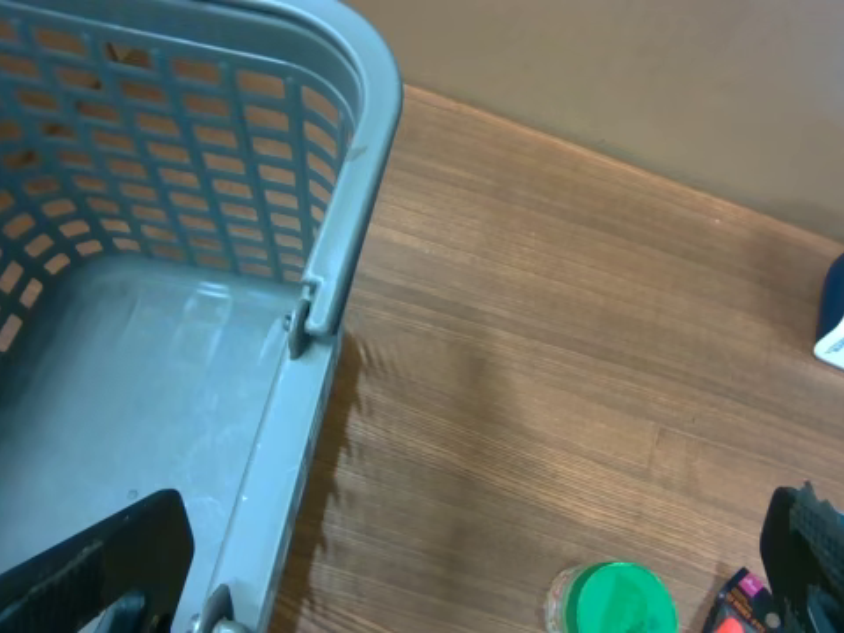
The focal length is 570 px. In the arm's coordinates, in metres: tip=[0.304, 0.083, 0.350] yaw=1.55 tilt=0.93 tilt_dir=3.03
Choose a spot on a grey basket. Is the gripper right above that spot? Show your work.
Grey basket: at (155, 132)
Spot straight below the gripper: (412, 584)
Gap right in the picture: about -0.171 m
Gap up in the picture: about 0.232 m
Picture right, in the arm's axes = (cos(yaw), sin(yaw)) = (cos(1.55), sin(1.55)) = (0.021, 1.000)
Picture up, in the arm's axes = (-sin(yaw), cos(yaw)) = (-1.000, 0.021)
Move = gap right * picture right + gap up * picture up = -0.171 * (0.021, 1.000) + 0.232 * (-1.000, 0.021) = (-0.236, -0.166) m
Target = tip + move = (0.304, 0.083) + (-0.236, -0.166) = (0.068, -0.083) m
Length of the move = sqrt((-0.236)^2 + (-0.166)^2) = 0.289 m
Lined up (within 0.02 m)? 0.289 >= 0.02, so no
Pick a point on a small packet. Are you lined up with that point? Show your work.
Small packet: at (742, 603)
Spot straight below the gripper: (412, 584)
Gap right in the picture: about 0.249 m
Gap up in the picture: about -0.011 m
Picture right, in the arm's axes = (cos(yaw), sin(yaw)) = (cos(1.55), sin(1.55)) = (0.021, 1.000)
Picture up, in the arm's axes = (-sin(yaw), cos(yaw)) = (-1.000, 0.021)
Move = gap right * picture right + gap up * picture up = 0.249 * (0.021, 1.000) + (-0.011) * (-1.000, 0.021) = (0.016, 0.249) m
Target = tip + move = (0.304, 0.083) + (0.016, 0.249) = (0.320, 0.332) m
Length of the move = sqrt(0.016^2 + 0.249^2) = 0.250 m
Lined up (within 0.02 m)? 0.250 >= 0.02, so no
